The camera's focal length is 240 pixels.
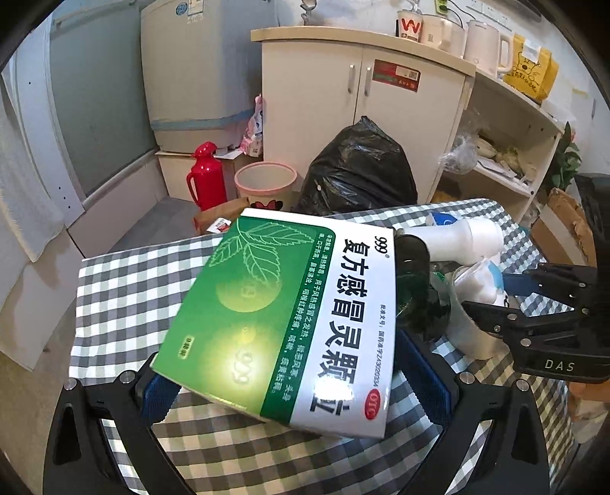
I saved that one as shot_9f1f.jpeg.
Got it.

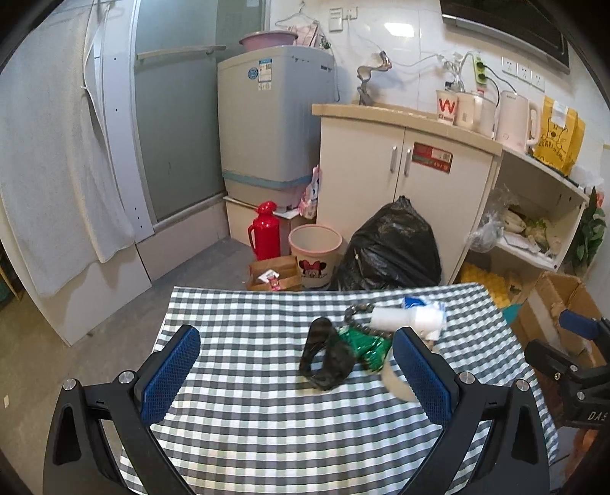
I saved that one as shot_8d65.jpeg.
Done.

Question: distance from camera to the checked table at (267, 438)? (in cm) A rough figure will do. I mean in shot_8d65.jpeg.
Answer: 19 cm

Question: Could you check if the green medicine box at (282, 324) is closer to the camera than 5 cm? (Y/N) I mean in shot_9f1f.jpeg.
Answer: N

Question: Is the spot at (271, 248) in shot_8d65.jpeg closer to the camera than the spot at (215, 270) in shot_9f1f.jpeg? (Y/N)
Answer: N

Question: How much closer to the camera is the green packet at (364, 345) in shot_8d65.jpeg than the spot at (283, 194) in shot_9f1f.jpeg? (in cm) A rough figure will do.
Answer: 55 cm

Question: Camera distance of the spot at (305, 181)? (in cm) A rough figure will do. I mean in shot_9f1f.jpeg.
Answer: 78 cm

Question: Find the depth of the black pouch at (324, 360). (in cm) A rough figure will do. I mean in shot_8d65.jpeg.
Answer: 24 cm

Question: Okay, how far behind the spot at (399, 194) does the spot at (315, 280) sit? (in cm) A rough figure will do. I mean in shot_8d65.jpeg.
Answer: 23 cm

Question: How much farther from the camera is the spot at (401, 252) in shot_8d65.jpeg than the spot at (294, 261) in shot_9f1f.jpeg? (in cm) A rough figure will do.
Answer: 69 cm

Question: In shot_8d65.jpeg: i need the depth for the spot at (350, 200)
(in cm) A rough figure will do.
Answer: 96 cm

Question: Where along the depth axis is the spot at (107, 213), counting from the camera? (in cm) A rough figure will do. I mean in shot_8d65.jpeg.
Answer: 73 cm

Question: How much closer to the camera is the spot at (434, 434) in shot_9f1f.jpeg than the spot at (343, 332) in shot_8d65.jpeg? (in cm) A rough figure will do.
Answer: 21 cm

